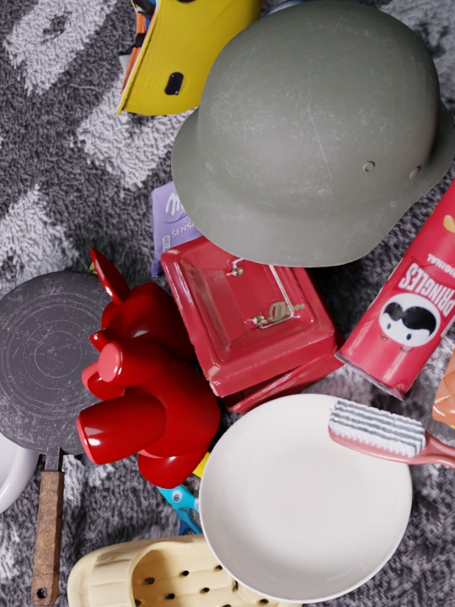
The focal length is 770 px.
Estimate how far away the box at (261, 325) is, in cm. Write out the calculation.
Edge pixels: (201, 236), (267, 401)
Real size ≈ 17.0 cm
Apparent size = √((267 - 201)² + (401 - 236)²) = 178 px
Distance = focal length · real size / apparent size = 770 · 17.0 / 178 = 73.5 cm
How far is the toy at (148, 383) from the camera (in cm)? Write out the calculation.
Edge pixels: (92, 249), (172, 487)
Real size ≈ 23.7 cm
Apparent size = √((172 - 92)² + (487 - 249)²) = 251 px
Distance = focal length · real size / apparent size = 770 · 23.7 / 251 = 72.7 cm
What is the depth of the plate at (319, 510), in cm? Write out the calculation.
Edge pixels: (198, 497), (413, 497)
Real size ≈ 18.5 cm
Apparent size = 413 - 198 = 215 px
Distance = focal length · real size / apparent size = 770 · 18.5 / 215 = 66.3 cm
